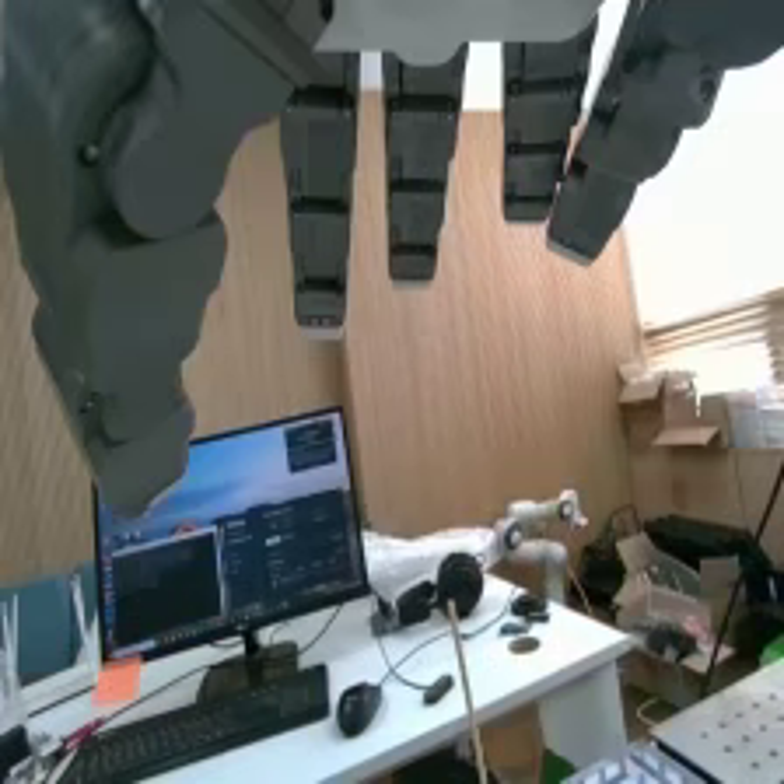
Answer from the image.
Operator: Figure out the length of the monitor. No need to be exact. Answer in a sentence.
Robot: The longest measurement of the monitor is around 535 millimeters.
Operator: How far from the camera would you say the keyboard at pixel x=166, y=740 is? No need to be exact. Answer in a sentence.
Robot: The keyboard at pixel x=166, y=740 is at a depth of 813 millimeters.
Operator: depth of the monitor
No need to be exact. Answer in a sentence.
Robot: The camera is separated from the monitor by 1041 millimeters.
